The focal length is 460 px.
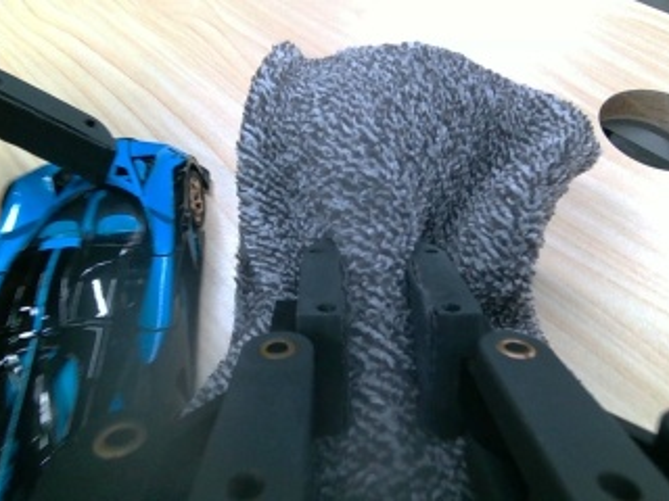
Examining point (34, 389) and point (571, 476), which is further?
point (34, 389)

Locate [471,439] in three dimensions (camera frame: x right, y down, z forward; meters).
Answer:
(0.020, 0.027, 0.065)

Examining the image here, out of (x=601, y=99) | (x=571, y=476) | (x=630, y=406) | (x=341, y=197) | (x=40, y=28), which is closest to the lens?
(x=571, y=476)

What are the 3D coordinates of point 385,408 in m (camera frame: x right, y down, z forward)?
(0.008, 0.024, 0.068)

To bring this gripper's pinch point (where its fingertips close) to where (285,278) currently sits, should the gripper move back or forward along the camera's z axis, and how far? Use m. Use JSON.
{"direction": "back", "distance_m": 0.022}

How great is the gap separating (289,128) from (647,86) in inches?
7.76

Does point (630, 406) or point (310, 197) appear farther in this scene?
point (630, 406)

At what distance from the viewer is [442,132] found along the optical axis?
0.302ft

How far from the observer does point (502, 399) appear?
54mm

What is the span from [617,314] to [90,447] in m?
0.160

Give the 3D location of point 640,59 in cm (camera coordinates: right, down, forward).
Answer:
(14.9, -9.3, 21.9)

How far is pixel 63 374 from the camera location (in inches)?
4.55

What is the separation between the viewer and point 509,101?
0.098 meters

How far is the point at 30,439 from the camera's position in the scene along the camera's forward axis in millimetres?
109

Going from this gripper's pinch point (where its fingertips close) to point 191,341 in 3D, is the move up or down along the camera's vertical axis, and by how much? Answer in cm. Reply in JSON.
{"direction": "down", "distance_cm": 2.3}

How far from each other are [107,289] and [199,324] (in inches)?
1.39

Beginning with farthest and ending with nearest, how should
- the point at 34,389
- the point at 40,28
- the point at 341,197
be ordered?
the point at 40,28 > the point at 34,389 > the point at 341,197

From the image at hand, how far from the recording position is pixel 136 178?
161 mm

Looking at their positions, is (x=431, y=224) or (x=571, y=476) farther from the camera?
(x=431, y=224)

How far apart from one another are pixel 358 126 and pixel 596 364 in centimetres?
11.3

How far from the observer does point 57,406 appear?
11.3cm

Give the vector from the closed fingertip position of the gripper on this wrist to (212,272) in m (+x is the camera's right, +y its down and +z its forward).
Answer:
(-0.053, 0.002, 0.053)

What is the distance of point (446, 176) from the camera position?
91mm

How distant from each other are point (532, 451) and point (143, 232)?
0.429ft

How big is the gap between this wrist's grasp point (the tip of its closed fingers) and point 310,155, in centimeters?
3.5

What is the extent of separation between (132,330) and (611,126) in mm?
209

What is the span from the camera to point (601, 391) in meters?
0.140
